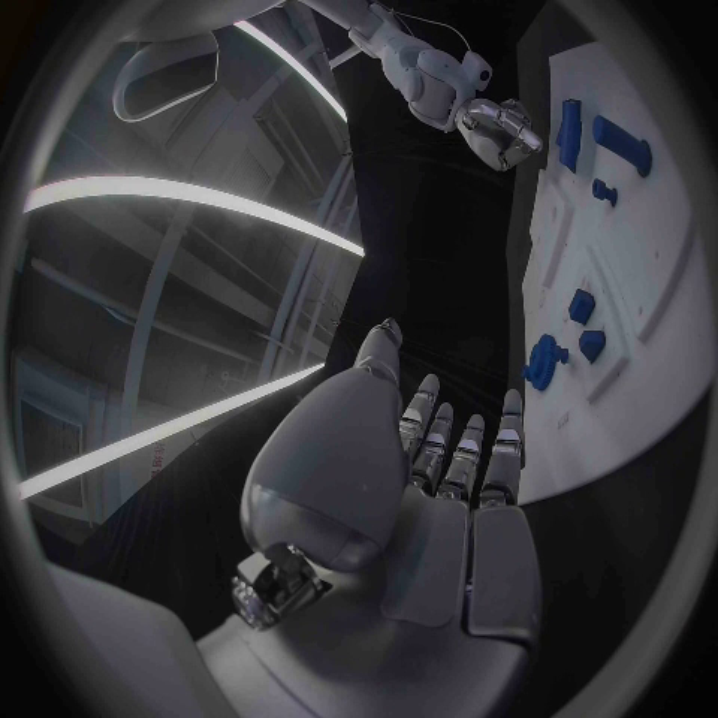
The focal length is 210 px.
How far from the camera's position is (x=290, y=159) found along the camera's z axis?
7.637 feet

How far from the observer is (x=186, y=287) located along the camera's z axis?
5.281 ft

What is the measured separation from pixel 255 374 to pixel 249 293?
91.1 centimetres

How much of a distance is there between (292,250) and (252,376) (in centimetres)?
154.6

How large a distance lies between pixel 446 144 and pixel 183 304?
252.5 cm

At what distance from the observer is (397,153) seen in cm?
104.2

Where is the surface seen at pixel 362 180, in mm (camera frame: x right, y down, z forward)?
(2, -1147, 1377)

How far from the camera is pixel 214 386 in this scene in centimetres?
220.0

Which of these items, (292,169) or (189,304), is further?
(292,169)

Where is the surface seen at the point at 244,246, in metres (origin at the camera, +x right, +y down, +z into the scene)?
(-1.428, -1.109, 2.073)

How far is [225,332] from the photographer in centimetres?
211.3

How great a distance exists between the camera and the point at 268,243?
7.648 feet

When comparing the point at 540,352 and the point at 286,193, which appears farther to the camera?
the point at 286,193

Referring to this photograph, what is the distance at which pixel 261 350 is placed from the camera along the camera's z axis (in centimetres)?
258.5

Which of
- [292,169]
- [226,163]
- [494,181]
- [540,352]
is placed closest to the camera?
[540,352]

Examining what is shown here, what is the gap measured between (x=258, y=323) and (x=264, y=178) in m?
1.62

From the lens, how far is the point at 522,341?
0.30 meters

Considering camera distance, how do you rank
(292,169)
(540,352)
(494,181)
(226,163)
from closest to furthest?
(540,352) → (494,181) → (226,163) → (292,169)

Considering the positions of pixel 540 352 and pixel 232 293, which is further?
pixel 232 293

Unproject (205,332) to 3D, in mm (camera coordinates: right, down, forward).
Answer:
(-1787, -252, 1905)

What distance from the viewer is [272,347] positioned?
2553 millimetres

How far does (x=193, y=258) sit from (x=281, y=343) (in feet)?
4.62

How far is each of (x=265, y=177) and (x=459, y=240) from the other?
2.61 m
